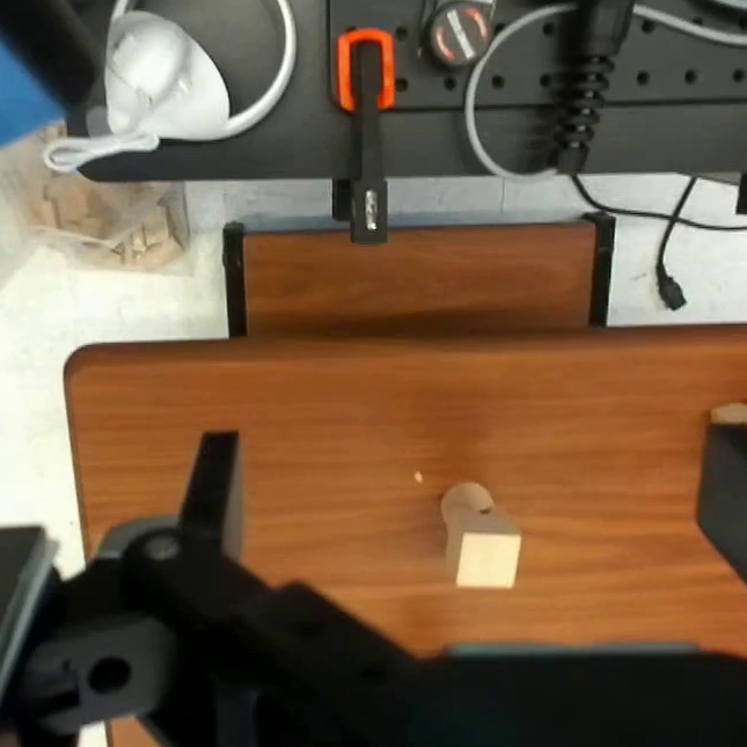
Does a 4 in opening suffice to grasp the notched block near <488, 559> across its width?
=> yes
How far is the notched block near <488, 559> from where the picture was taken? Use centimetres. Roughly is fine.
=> 45 cm
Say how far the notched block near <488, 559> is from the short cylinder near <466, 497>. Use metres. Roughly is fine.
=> 0.04 m
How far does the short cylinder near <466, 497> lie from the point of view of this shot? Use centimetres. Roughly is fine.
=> 48 cm
